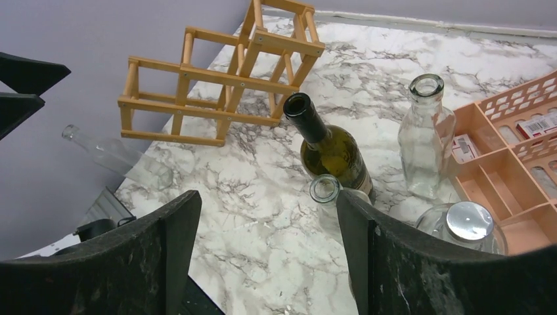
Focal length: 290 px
The axial distance from the jaws to the silver lid at (464,224) is 0.025m.
To be in line with the silver lid at (464,224), the fingertips should slide 0.154m right.
